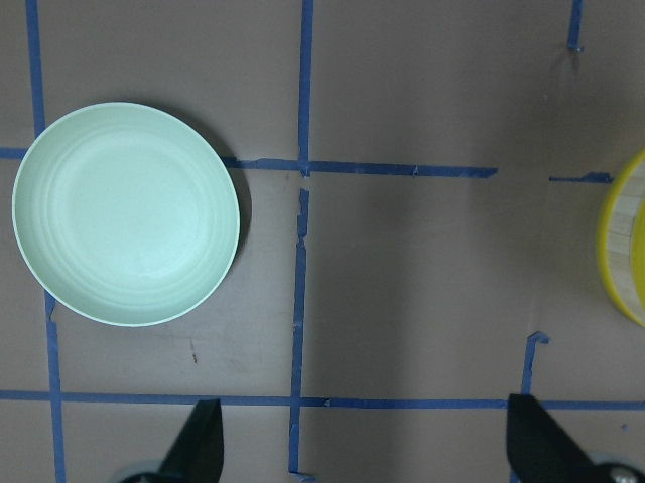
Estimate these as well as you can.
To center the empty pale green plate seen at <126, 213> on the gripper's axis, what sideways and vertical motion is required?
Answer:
8.0 in to the left, 2.1 in up
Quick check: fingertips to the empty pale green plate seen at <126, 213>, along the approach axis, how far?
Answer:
11.3 in
